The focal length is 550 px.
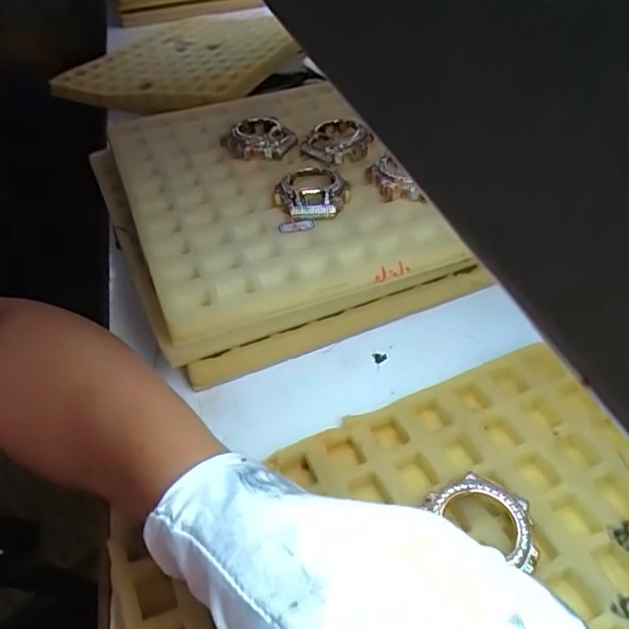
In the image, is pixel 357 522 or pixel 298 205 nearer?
pixel 357 522

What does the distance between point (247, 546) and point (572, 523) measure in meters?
0.17

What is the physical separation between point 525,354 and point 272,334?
0.490ft

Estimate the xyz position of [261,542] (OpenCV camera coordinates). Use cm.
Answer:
(-1.6, 6.8, 16.6)

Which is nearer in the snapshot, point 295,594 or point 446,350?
point 295,594

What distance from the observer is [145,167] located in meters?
0.41

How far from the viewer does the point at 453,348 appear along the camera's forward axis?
35.6 centimetres

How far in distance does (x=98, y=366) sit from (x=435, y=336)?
20.4 cm

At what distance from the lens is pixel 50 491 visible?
478 mm

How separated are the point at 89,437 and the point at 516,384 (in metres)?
0.23

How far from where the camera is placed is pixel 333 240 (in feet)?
1.14

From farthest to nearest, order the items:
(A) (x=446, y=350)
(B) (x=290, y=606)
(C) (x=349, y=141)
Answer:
(C) (x=349, y=141) > (A) (x=446, y=350) > (B) (x=290, y=606)

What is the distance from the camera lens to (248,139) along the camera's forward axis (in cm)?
42.1

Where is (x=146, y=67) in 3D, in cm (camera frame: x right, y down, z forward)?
(-19.3, -28.3, 63.5)

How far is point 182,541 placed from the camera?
0.18 m

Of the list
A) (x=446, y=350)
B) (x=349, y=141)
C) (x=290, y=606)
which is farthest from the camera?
(x=349, y=141)

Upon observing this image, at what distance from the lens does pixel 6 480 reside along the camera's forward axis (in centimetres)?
47.1

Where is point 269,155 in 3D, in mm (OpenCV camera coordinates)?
(-34, -121, 420)

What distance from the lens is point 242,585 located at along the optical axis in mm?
161

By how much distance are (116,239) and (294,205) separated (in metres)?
0.13

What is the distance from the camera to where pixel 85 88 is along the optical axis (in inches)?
24.58

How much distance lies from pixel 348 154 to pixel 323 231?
0.09 m

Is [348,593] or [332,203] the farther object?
[332,203]
